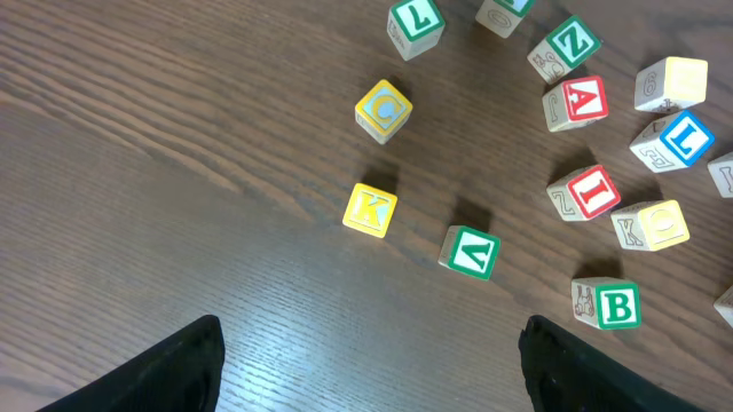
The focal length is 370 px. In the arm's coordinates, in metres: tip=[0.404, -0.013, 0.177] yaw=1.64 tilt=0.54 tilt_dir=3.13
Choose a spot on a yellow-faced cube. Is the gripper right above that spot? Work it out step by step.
Yellow-faced cube: at (370, 210)
Spot straight below the gripper: (356, 270)
Gap right in the image ≈ 0.009 m
Gap up in the image ≈ 0.042 m
Image right, in the arm's axes = (cos(yaw), sin(yaw)) = (cos(1.64), sin(1.64)) = (-0.069, 0.998)
Image up, in the arm's axes = (-sin(yaw), cos(yaw)) = (-0.998, -0.069)
Move = gap right × image right + gap up × image up = 0.009 × (-0.069, 0.998) + 0.042 × (-0.998, -0.069) = (-0.043, 0.006) m
Goal = tip + move = (0.404, -0.013) + (-0.043, 0.006) = (0.361, -0.007) m
Length of the move = √((-0.043)² + 0.006²) = 0.043 m
Lined up (within 0.02 m)? 0.043 ≥ 0.02, so no
